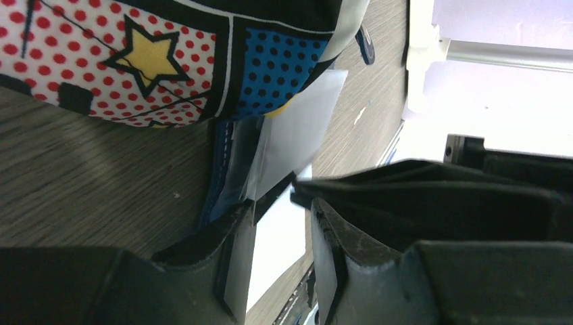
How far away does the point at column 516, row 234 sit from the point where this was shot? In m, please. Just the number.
0.093

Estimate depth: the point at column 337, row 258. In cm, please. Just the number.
7.0

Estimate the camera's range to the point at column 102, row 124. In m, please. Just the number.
0.076

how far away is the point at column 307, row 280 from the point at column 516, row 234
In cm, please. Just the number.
27.1

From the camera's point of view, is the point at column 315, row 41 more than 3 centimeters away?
Yes

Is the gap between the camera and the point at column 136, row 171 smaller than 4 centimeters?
No

